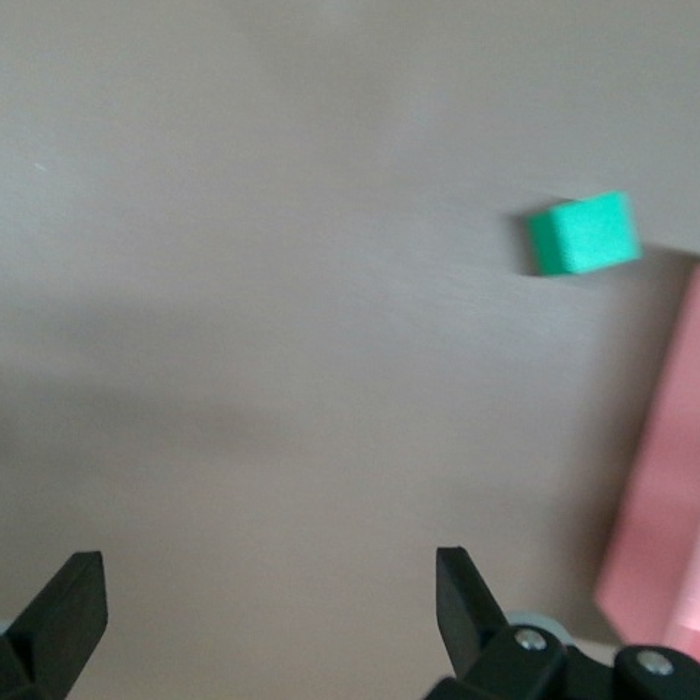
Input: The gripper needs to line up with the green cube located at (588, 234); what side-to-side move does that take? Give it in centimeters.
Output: right 20.9
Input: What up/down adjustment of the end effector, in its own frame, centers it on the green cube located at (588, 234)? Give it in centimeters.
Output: up 11.5
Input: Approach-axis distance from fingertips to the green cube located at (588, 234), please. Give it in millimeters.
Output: 241
